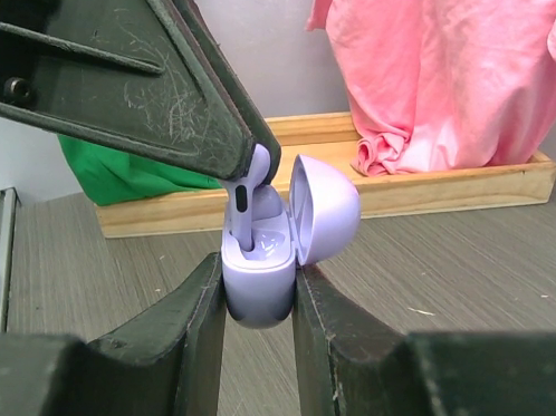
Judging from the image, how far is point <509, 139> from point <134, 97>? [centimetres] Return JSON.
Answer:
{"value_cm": 52.9}
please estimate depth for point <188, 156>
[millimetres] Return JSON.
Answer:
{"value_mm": 115}
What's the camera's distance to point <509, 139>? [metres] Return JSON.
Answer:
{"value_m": 0.537}
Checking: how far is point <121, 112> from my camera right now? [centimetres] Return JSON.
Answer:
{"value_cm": 11.9}
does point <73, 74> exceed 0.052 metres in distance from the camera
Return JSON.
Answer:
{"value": true}
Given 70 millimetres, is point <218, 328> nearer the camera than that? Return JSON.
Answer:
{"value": false}
